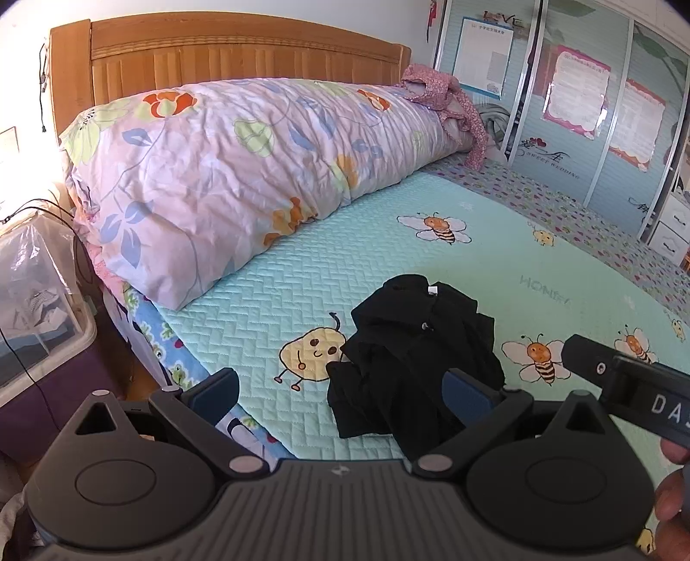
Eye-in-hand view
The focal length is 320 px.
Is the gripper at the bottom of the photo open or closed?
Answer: It is open
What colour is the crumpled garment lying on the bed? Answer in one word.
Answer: Black
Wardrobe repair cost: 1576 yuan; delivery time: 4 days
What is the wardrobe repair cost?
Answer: 1576 yuan
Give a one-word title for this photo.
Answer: Bedroom
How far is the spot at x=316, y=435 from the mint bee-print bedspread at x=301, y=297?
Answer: Approx. 22.3 centimetres.
